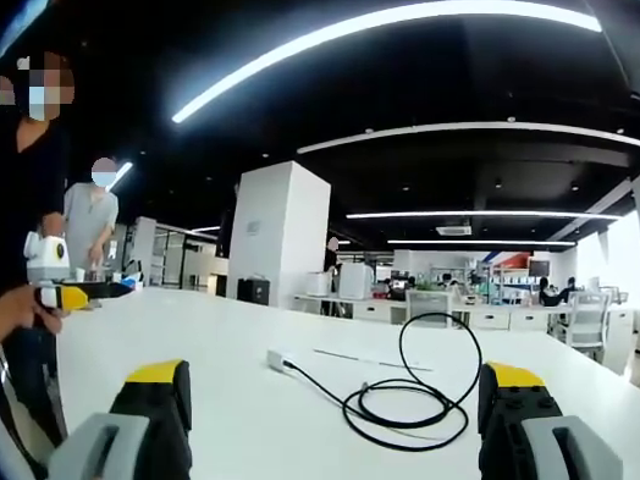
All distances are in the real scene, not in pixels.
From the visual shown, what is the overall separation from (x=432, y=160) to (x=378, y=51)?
2.155 meters

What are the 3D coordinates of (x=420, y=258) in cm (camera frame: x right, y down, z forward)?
(236.7, 41.3, 572.3)

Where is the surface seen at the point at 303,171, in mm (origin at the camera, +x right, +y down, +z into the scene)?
(-258, -1060, 3886)

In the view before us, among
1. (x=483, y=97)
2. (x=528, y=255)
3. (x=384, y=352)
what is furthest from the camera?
(x=528, y=255)

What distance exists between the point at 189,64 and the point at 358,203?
430.1cm

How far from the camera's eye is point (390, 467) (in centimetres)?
17.0

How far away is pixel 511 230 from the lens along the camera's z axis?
17.008 feet

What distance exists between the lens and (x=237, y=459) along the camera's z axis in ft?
0.563

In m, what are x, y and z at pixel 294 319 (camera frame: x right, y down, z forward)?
(-0.118, 0.367, 1.152)

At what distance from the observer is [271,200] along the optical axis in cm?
368.5

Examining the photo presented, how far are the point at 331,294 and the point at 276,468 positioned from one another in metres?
2.862

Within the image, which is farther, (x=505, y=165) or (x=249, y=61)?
(x=505, y=165)

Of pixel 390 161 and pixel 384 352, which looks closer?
pixel 384 352

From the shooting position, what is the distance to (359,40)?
5.968ft

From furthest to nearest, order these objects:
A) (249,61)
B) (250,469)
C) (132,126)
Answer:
(132,126)
(249,61)
(250,469)

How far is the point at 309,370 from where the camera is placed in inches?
18.61

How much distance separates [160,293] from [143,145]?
316.6cm

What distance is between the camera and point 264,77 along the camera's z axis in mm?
2305

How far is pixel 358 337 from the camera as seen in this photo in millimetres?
821

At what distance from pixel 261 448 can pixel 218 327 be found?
0.661 meters

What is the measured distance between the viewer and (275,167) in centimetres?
381.6

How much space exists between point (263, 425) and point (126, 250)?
23.684ft
